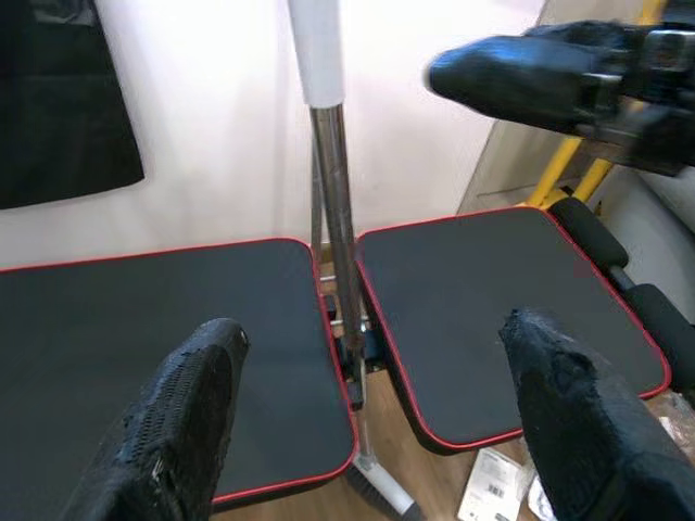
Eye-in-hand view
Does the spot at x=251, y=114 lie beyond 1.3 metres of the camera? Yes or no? no
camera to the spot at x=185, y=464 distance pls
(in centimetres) approximately 6.7 centimetres
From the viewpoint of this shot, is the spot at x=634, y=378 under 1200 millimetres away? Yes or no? yes
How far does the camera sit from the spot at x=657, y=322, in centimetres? approximately 52.4 centimetres
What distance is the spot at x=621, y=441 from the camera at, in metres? approximately 0.063 metres
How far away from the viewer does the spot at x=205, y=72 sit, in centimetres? approximately 68.4 centimetres
